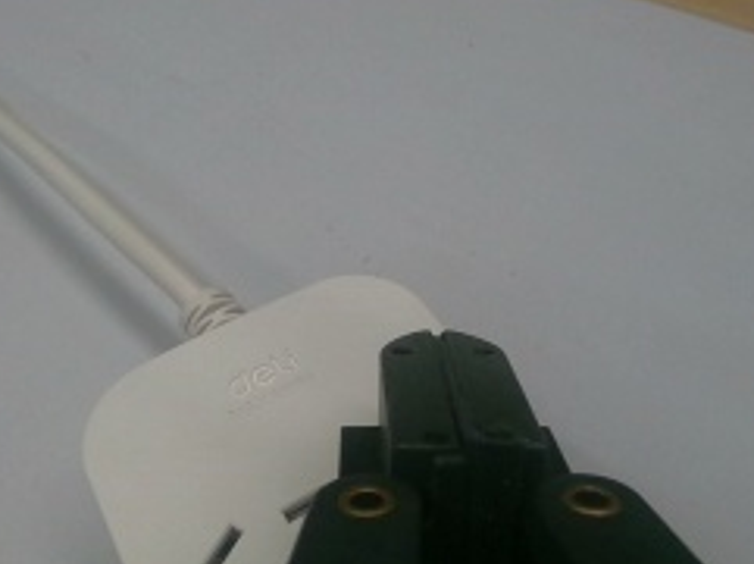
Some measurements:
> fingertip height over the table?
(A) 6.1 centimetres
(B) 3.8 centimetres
(B) 3.8 centimetres
